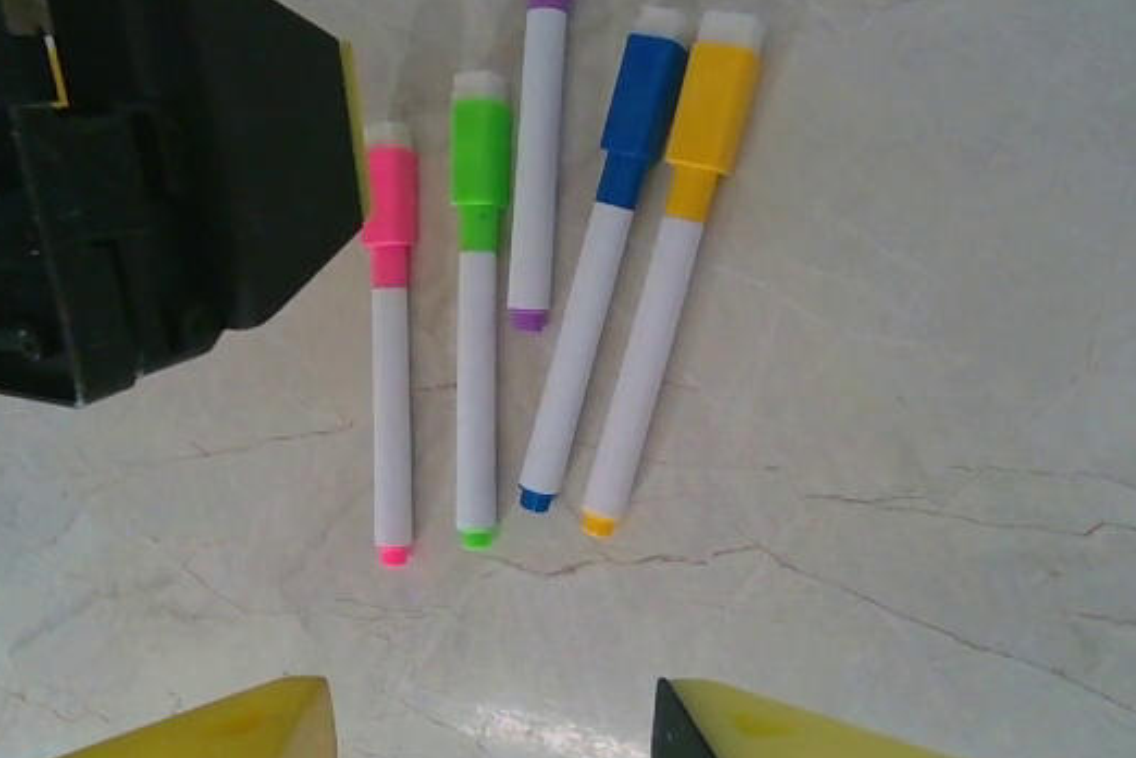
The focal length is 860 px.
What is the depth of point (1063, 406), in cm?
15.5
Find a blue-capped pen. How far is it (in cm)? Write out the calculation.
Position in the image: (653, 57)
Edge pixels: (537, 513), (667, 9)
Apparent size = sqrt((667 - 537)^2 + (513 - 9)^2) = 520 px
True size: about 11.3 cm
Distance from the camera = focal length * true size / apparent size = 860 * 11.3 / 520 = 18.7 cm
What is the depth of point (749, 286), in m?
0.181
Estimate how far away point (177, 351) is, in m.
0.144
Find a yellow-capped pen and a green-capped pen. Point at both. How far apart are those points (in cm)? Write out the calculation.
Yellow-capped pen: at (725, 57), depth: about 17.0 cm
Green-capped pen: at (479, 147), depth: about 19.8 cm
Offset in the image plane: about 5.0 cm
Depth offset = 19.8 - 17.0 = 2.8 cm
Straight-line distance = sqrt(offset in the image plane^2 + depth offset^2) = sqrt(5.0^2 + 2.8^2) = 5.7 cm
